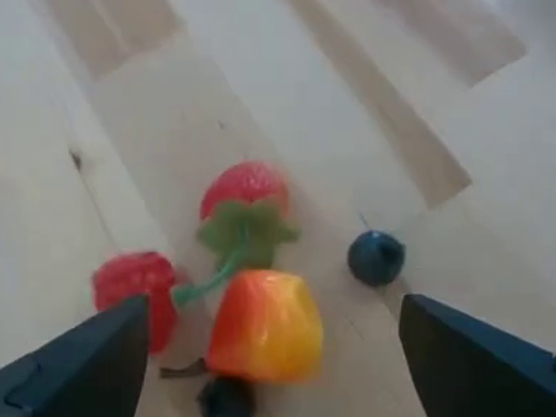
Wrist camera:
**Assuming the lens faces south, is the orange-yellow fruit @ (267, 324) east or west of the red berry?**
West.

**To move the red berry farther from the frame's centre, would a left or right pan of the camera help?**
Right.

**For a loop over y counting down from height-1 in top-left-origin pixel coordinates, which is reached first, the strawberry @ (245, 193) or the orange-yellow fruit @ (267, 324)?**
The orange-yellow fruit.

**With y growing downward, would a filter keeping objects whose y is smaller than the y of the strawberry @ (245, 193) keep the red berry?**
No.

